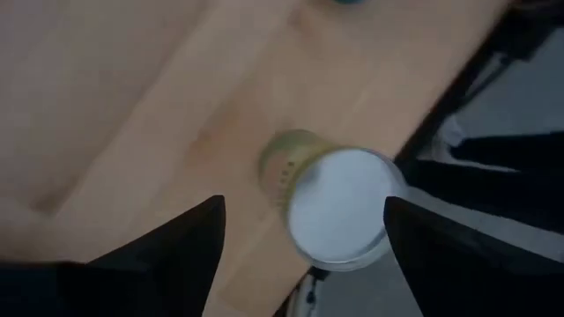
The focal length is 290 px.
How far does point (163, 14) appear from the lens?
19.6cm

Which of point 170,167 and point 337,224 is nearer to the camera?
point 337,224

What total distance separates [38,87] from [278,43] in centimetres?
16.8

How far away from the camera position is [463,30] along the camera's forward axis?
0.252 m

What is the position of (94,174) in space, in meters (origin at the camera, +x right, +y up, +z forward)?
(-0.139, -0.010, 0.208)

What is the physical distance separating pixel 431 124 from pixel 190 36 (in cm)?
22.1

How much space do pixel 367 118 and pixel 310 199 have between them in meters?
0.130

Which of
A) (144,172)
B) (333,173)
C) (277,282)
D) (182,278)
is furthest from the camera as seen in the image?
(277,282)

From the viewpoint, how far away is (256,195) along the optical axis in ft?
0.788

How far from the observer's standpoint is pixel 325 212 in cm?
15.2

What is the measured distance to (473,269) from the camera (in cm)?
6.5

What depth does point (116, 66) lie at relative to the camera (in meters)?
0.196

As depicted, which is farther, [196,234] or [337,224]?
[337,224]

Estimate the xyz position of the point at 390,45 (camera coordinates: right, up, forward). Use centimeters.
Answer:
(9.0, 9.8, 24.0)

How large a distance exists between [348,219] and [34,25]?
0.229 m

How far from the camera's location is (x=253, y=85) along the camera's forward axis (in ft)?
0.724

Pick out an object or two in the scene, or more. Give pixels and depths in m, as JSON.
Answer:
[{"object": "green can", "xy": [330, 207], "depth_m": 0.152}]

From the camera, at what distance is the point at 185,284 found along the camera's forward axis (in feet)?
0.233
